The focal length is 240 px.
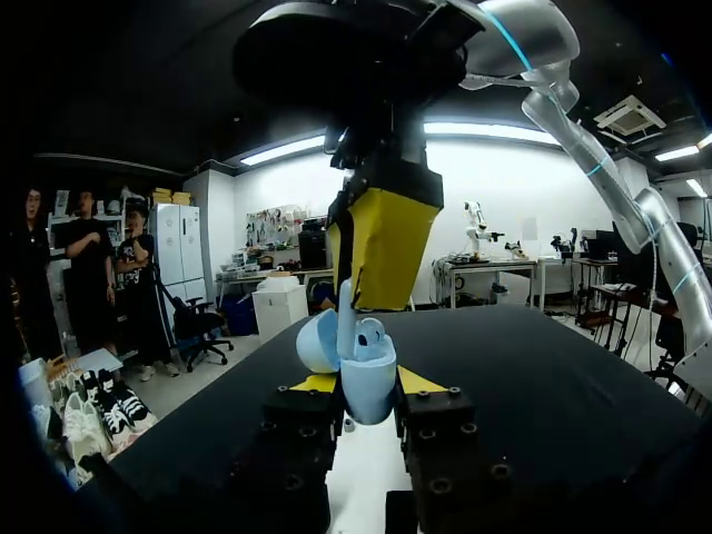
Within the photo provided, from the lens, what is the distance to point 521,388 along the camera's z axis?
0.242 meters

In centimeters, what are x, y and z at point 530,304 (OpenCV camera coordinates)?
(176.3, 26.9, 219.3)

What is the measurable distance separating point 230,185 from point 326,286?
2588 millimetres

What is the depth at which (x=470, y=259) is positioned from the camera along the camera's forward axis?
7.125 ft

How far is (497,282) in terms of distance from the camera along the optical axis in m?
2.886

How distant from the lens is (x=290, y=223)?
3204 mm

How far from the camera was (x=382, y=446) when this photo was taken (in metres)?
0.184

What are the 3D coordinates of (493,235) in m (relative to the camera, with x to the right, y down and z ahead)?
(1.395, -0.518, 2.423)

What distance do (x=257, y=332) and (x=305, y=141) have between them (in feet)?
8.496

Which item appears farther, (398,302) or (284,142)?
(284,142)

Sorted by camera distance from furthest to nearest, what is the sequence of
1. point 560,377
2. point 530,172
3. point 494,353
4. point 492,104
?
point 530,172
point 492,104
point 494,353
point 560,377

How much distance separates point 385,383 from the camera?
86 mm

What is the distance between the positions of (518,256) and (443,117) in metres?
1.913

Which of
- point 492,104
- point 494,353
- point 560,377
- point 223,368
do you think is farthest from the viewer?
point 492,104

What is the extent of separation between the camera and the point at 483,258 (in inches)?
89.08

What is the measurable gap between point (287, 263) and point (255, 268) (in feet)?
1.667

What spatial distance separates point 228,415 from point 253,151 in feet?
11.859

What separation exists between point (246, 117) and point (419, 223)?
13.275ft

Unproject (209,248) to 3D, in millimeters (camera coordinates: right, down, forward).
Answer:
(-2404, -468, 2854)

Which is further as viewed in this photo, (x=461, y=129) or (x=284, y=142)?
(x=284, y=142)

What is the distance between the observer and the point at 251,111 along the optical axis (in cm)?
250.3

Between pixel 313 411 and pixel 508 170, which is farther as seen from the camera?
pixel 508 170

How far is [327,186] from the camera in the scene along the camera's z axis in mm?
3125
